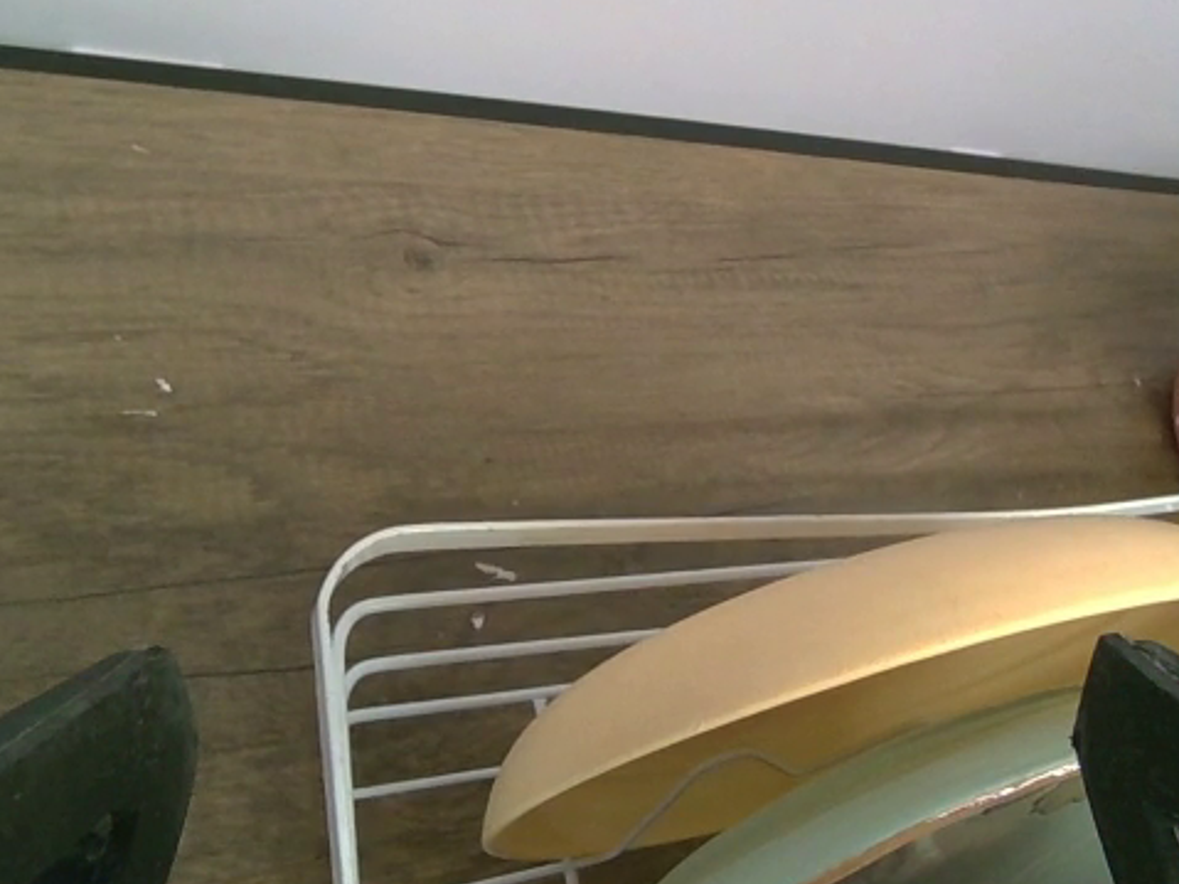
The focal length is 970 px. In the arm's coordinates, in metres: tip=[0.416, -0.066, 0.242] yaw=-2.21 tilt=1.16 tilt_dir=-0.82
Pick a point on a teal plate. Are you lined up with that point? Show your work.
Teal plate: pixel (892, 835)
Spot straight below the gripper: below the image
Error right in the image ≈ 0.063 m
Error up in the image ≈ 0.003 m
Image right, in the arm's axes = (cos(yaw), sin(yaw)) = (cos(-2.21), sin(-2.21)) = (-0.597, -0.803)
Image up, in the arm's axes = (-sin(yaw), cos(yaw)) = (0.803, -0.597)
Move = error right × image right + error up × image up = 0.063 × (-0.597, -0.803) + 0.003 × (0.803, -0.597) = (-0.035, -0.052) m
Goal = tip + move = (0.416, -0.066) + (-0.035, -0.052) = (0.381, -0.118) m
Distance to move = √((-0.035)² + (-0.052)²) = 0.063 m
Lined up (within 0.02 m)? 0.063 ≥ 0.02, so no
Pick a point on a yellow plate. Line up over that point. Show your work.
Yellow plate: pixel (892, 671)
Spot straight below the gripper: below the image
Error right in the image ≈ 0.065 m
Error up in the image ≈ 0.028 m
Image right, in the arm's axes = (cos(yaw), sin(yaw)) = (cos(-2.21), sin(-2.21)) = (-0.597, -0.803)
Image up, in the arm's axes = (-sin(yaw), cos(yaw)) = (0.803, -0.597)
Move = error right × image right + error up × image up = 0.065 × (-0.597, -0.803) + 0.028 × (0.803, -0.597) = (-0.016, -0.069) m
Goal = tip + move = (0.416, -0.066) + (-0.016, -0.069) = (0.400, -0.135) m
Distance to move = √((-0.016)² + (-0.069)²) = 0.071 m
Lined up before moving (within 0.02 m)? 0.071 ≥ 0.02, so no
